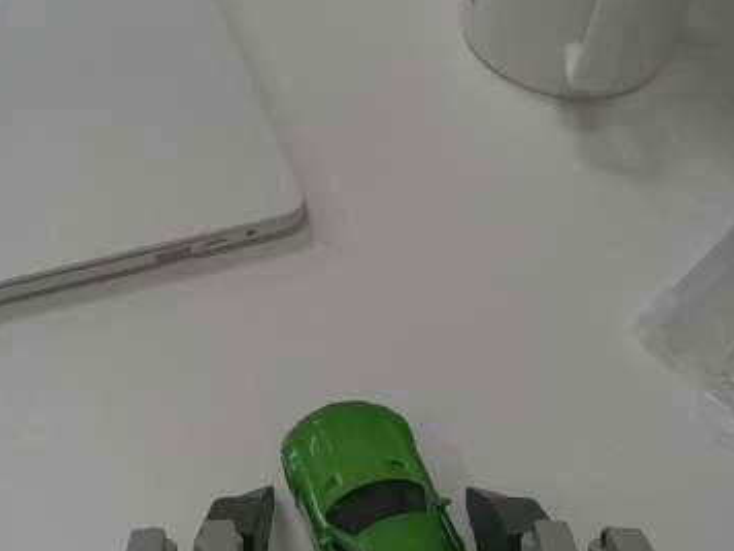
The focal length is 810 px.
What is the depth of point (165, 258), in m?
0.275
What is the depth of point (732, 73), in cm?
36.0
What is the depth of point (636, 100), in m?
0.345
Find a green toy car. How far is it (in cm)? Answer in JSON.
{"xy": [357, 479], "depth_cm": 21.8}
